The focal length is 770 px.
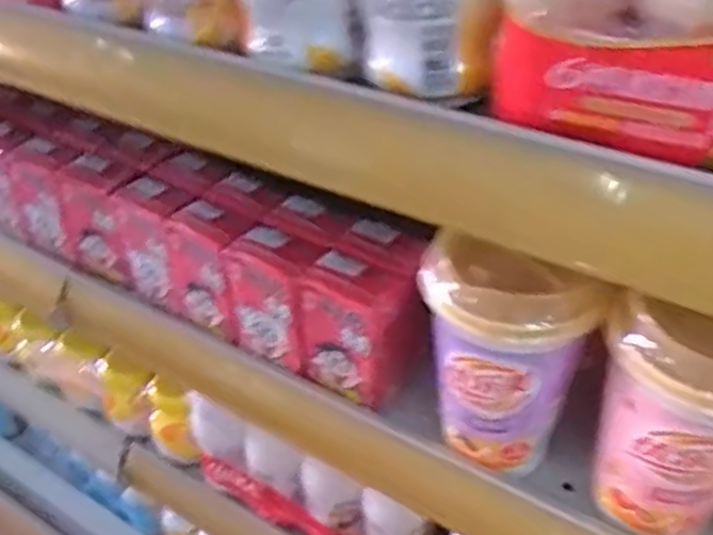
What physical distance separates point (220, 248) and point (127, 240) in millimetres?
97

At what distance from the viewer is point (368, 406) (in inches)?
17.45

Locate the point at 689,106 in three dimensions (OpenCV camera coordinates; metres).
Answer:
(0.102, -0.050, 0.242)

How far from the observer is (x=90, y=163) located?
20.16 inches

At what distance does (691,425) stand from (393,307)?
0.152 metres

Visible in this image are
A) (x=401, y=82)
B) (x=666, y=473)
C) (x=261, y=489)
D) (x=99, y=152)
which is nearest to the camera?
(x=401, y=82)

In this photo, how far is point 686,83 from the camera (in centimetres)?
23.9

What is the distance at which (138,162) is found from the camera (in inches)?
20.38

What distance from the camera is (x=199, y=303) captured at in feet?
1.584

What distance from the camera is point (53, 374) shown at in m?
0.690

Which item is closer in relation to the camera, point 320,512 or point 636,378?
point 636,378

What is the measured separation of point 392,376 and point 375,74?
0.189 metres

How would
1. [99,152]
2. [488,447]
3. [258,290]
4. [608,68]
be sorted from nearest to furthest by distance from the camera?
[608,68] < [488,447] < [258,290] < [99,152]

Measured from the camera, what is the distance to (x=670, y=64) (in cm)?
23.9

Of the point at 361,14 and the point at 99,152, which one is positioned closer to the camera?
the point at 361,14

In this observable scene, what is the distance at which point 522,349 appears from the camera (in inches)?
13.43

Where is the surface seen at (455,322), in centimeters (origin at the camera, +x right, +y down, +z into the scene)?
(4.5, 2.5, 35.5)

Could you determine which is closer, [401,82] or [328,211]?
[401,82]

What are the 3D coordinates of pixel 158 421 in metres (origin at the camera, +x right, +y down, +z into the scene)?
(-0.170, 0.132, 0.650)

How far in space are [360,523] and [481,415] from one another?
223 millimetres

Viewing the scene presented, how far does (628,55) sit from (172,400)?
48.9 centimetres

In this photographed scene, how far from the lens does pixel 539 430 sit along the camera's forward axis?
388mm

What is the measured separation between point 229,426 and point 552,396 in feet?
0.934
